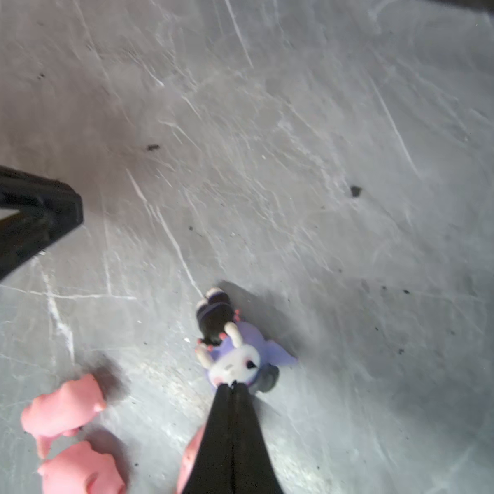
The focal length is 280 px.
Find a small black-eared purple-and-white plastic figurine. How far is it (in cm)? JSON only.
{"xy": [236, 355], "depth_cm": 13.5}
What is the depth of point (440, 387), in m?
0.142
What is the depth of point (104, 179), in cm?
21.2
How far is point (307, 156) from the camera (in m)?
0.177
